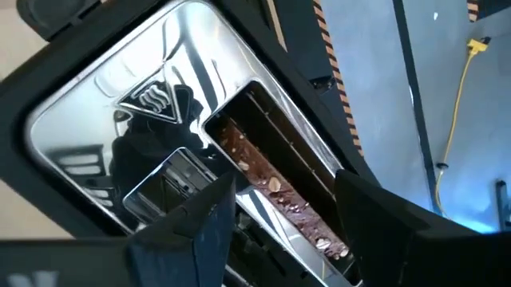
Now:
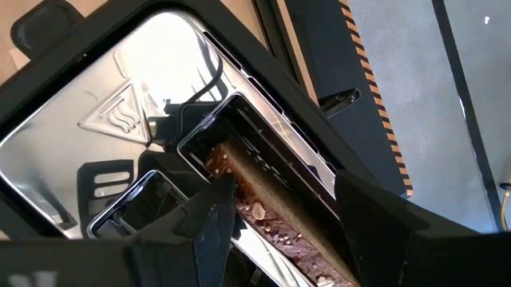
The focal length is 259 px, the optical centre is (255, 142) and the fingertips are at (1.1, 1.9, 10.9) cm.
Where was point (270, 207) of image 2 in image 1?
[283, 181]
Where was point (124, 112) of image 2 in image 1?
[155, 94]
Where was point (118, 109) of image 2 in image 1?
[150, 91]
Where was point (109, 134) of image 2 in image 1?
[142, 113]
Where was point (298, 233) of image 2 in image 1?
[305, 202]
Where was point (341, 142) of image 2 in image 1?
[337, 125]
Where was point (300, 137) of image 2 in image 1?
[304, 118]
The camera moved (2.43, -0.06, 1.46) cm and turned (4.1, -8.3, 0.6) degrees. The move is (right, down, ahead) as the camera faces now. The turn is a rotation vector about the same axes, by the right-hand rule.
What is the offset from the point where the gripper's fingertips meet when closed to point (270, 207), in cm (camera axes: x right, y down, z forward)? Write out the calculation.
In image 1: (283, 181)
Lens distortion: small
Corrected for the turn = (283, 181) rotated by (-4.1, 8.3, -0.6) degrees = (323, 201)
Shift in x = 323 - 270 = 53 px
Pixels from centre = 323 - 255 = 68 px
Depth = (focal length * move right - pixels from centre * move ahead) / shift = (259 * 2.43 - 68 * 1.46) / 53 = (629.37 - 99.28) / 53 = 530.09 / 53 = 10.0 cm
Right of the camera = (x - centre x) * depth / focal length = (270 - 255) * 10.0 / 259 = 0.6 cm
Down from the camera = (y - centre y) * depth / focal length = (207 - 142) * 10.0 / 259 = 2.5 cm
Offset = (right, down, depth) - fingertips = (0.6, 2.5, 10.0) - (1.1, 1.9, 10.9) = (-0.5, 0.6, -0.9) cm
Would closing now pinch that exact spot? yes
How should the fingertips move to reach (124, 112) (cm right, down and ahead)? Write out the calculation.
In image 1: (155, 94)
Lens distortion: small
Corrected for the turn = (155, 94) rotated by (-4.1, 8.3, -0.6) degrees = (197, 115)
Shift in x = 197 - 124 = 73 px
Pixels from centre = 197 - 255 = -58 px
Depth = (focal length * move right - pixels from centre * move ahead) / shift = (259 * 2.43 - (-58) * 1.46) / 73 = (629.37 - (-84.68)) / 73 = 714.05 / 73 = 9.8 cm
Right of the camera = (x - centre x) * depth / focal length = (124 - 255) * 9.8 / 259 = -5.0 cm
Down from the camera = (y - centre y) * depth / focal length = (112 - 142) * 9.8 / 259 = -1.1 cm
Offset = (right, down, depth) - fingertips = (-5.0, -1.1, 9.8) - (1.1, 1.9, 10.9) = (-6.1, -3.0, -1.1) cm
Would closing now pinch that exact spot? no
